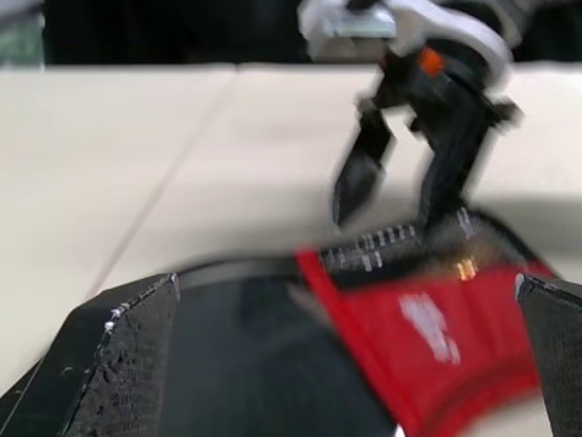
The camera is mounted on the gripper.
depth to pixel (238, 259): 0.333 m
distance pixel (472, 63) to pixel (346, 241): 0.122 m
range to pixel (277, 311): 0.294 m
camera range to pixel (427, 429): 0.230 m
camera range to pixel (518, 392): 0.245 m
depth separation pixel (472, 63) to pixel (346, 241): 0.046 m
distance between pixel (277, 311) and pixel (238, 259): 0.051 m
